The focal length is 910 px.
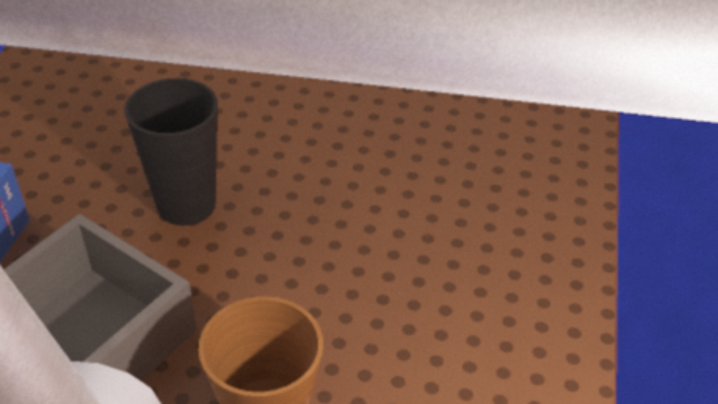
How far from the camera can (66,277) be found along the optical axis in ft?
2.332

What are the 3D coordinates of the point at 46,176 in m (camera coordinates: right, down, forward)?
(-0.282, -0.023, 0.816)

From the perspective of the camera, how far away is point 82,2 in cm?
27.1

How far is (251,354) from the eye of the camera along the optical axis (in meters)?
0.643

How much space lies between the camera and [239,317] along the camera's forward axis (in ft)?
2.031

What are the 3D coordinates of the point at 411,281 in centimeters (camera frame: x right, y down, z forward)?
(4.2, 6.4, 73.8)

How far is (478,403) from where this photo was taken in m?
0.656

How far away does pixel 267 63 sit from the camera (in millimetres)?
293

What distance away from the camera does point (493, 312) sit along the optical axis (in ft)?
2.353

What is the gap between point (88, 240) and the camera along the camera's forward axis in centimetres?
70.3
